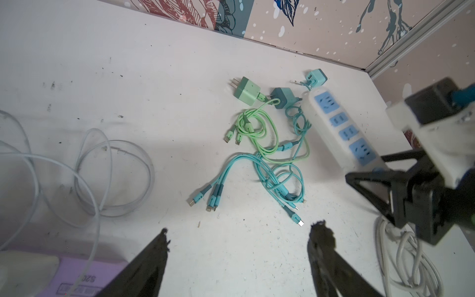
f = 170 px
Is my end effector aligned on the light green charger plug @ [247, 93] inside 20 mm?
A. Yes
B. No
B
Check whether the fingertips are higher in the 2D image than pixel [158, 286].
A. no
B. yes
B
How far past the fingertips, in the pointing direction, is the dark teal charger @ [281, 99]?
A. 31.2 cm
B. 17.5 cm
A
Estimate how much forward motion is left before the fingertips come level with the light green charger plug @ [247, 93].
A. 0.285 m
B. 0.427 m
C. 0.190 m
A
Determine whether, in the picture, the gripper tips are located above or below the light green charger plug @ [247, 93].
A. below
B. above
A
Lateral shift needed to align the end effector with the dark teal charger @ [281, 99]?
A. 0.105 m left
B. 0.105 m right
B
